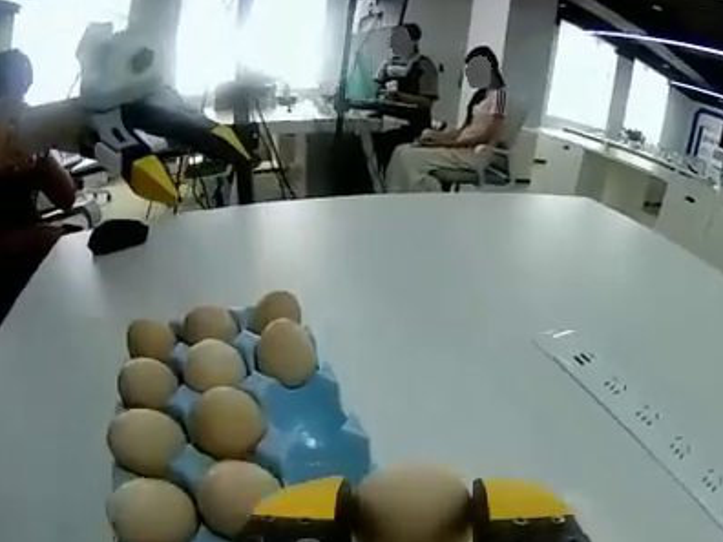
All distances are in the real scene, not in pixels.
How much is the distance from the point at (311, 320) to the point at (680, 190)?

About 2.5 meters apart.

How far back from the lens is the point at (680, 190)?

It's 1.8 meters away.

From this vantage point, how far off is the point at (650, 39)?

Around 3.6 meters.

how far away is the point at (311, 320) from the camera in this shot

The camera is 0.3 meters from the point at (311, 320).

